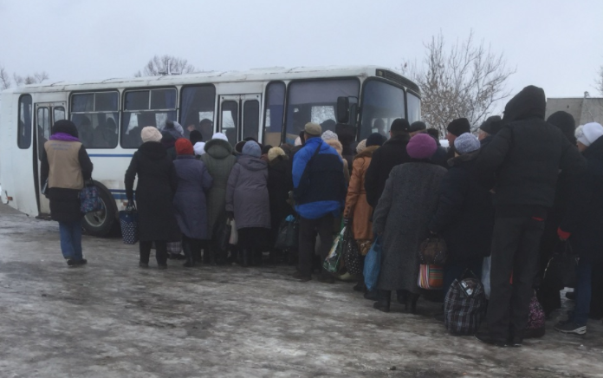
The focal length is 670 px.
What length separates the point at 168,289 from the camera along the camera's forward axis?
7.55m

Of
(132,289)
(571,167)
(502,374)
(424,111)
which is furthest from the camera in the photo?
(424,111)

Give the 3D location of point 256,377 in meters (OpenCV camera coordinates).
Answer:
(-0.30, 1.27, 4.47)

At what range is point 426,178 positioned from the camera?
6.50 metres

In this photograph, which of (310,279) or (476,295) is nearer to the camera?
(476,295)

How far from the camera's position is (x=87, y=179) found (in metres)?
8.66

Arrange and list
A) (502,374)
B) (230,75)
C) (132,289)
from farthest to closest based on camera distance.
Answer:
(230,75), (132,289), (502,374)

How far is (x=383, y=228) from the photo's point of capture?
6715 mm

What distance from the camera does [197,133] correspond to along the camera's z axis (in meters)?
10.5

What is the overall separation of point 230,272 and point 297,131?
319 cm

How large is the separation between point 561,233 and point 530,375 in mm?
1691

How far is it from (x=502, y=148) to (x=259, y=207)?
13.7 ft

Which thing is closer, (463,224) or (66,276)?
(463,224)

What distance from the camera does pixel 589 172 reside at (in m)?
5.91

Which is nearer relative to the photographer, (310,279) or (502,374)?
(502,374)

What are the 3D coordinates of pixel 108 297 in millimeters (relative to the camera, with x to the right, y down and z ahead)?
(-2025, 1142, 6992)

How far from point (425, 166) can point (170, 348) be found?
3.00m

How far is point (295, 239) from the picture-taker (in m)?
8.88

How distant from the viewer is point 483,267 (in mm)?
6051

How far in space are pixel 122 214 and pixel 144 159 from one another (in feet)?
2.62

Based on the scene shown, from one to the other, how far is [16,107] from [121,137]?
294cm

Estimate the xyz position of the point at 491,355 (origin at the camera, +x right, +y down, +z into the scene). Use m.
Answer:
(1.49, 1.30, 5.23)

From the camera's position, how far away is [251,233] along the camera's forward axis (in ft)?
29.8
